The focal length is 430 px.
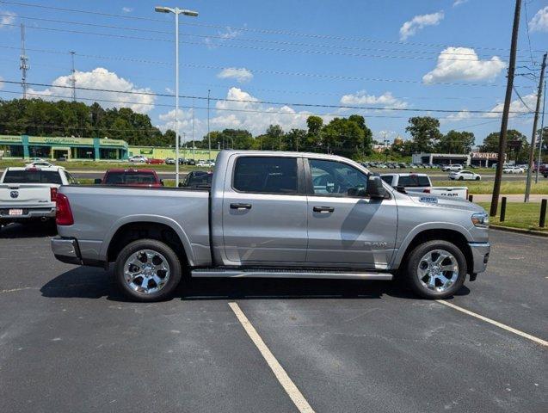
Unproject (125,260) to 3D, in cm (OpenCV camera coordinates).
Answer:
(-183, 66, 524)

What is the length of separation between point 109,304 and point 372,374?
11.0 feet

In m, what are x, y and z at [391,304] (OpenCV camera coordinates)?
(1.52, 1.26, 5.49)

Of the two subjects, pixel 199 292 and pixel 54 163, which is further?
pixel 54 163

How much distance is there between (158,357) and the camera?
386cm

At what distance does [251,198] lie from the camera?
17.1 feet

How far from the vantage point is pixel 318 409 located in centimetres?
309

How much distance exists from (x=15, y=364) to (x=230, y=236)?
2.51m

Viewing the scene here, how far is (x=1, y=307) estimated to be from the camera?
5090 mm

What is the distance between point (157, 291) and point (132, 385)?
201 centimetres

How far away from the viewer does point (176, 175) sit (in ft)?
81.5

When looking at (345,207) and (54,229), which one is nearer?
(345,207)

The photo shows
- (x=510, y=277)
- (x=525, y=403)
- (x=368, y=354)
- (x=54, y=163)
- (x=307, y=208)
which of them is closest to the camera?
(x=525, y=403)

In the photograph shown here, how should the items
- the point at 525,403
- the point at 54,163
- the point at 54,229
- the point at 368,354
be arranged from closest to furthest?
1. the point at 525,403
2. the point at 368,354
3. the point at 54,229
4. the point at 54,163

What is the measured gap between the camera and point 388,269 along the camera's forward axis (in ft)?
18.1

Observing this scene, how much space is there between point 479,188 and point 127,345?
117 ft

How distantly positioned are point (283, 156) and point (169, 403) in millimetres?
3253

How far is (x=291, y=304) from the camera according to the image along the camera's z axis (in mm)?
5387

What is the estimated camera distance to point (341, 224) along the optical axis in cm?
531

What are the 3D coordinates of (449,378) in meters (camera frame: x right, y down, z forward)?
(1.48, 1.45, 3.59)

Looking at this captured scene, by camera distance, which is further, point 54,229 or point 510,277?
point 54,229

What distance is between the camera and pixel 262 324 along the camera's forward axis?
4.68 meters

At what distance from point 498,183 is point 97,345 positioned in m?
14.7
